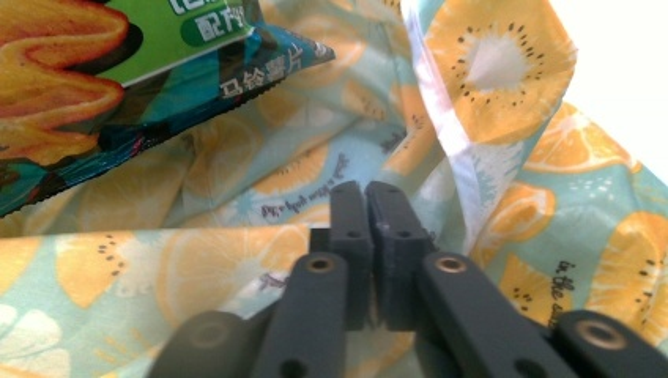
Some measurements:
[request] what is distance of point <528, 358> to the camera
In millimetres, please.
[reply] 46 mm.
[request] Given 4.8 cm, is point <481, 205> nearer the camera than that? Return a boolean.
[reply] False
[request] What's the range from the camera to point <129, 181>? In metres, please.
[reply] 0.147 m.
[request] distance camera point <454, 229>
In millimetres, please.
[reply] 97 mm.
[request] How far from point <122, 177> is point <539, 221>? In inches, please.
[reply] 6.1 in.
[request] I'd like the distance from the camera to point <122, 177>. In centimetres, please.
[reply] 14.6 cm.
